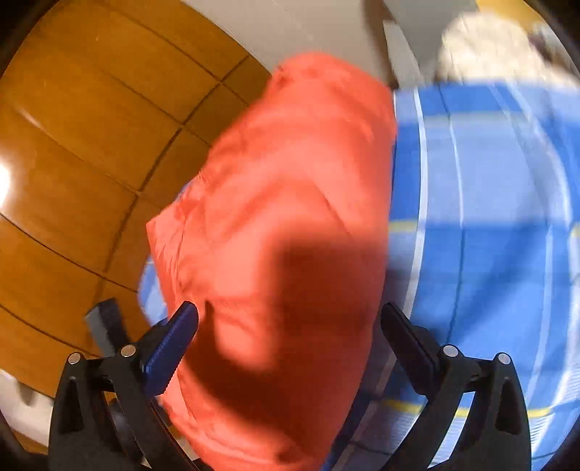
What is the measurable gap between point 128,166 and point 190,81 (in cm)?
56.9

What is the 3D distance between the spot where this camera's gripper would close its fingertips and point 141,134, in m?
1.076

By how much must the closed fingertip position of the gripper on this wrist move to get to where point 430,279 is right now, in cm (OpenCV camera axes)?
(11.9, -0.4, 3.3)

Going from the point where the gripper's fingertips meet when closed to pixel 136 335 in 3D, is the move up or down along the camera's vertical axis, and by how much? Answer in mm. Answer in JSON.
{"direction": "down", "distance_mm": 415}

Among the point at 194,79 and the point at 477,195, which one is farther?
the point at 194,79

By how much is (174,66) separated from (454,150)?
1.298 m

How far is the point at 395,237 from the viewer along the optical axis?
20.0 cm

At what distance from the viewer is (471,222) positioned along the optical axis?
6.16 inches

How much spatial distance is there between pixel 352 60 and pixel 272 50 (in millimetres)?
503

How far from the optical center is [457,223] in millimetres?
166

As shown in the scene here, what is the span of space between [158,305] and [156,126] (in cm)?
81.0

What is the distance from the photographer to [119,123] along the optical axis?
0.676 metres

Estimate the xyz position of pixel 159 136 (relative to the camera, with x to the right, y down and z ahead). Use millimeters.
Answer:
(-617, -498, 835)

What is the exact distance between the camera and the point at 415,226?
0.192 m

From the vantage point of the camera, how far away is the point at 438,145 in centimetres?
20.9

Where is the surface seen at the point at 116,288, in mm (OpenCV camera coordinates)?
(-779, 207, 757)

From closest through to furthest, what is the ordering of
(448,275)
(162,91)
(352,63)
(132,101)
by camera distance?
(448,275)
(132,101)
(162,91)
(352,63)

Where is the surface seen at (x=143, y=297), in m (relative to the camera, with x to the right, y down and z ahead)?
(-0.576, 0.221, 0.719)

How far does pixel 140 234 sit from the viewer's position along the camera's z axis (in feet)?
2.736

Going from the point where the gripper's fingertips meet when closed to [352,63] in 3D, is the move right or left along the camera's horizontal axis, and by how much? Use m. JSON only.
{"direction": "right", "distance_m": 0.365}

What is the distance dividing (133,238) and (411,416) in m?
1.063

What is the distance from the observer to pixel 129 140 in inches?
28.86

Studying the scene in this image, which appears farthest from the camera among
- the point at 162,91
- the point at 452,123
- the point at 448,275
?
the point at 162,91

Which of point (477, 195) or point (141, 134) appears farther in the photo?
point (141, 134)

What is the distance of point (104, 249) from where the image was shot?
0.715 metres

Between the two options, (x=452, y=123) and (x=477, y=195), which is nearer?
(x=477, y=195)

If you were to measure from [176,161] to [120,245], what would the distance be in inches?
18.55
